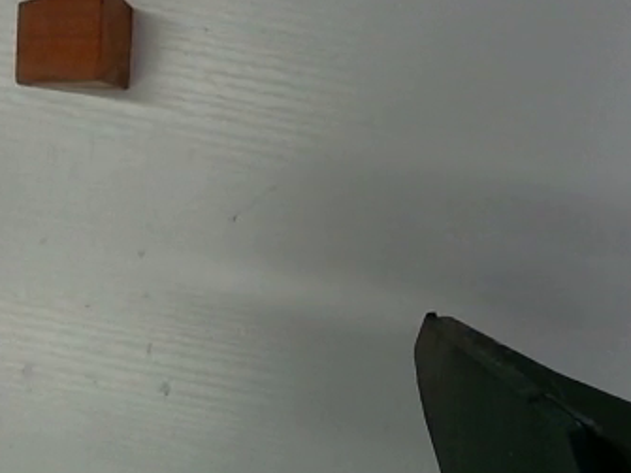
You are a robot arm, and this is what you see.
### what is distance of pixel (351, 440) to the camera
27.1 centimeters.

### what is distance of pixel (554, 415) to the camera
9.5 centimeters.

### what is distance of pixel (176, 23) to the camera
25.3 centimeters.

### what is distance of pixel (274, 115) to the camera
25.8 centimeters.

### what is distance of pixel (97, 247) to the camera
26.0 centimeters.

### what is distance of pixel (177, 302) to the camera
26.4 centimeters.

